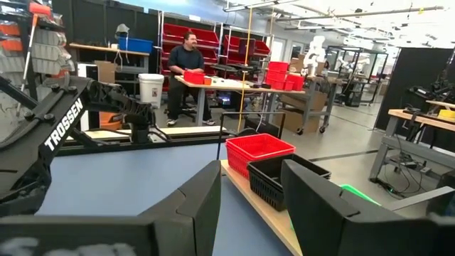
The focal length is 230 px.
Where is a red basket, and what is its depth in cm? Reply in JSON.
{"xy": [258, 146], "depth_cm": 62.3}
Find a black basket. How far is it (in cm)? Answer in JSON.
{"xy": [266, 189], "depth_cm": 44.0}
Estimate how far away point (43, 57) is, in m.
1.985
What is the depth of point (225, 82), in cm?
281.6
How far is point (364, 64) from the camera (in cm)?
450.6
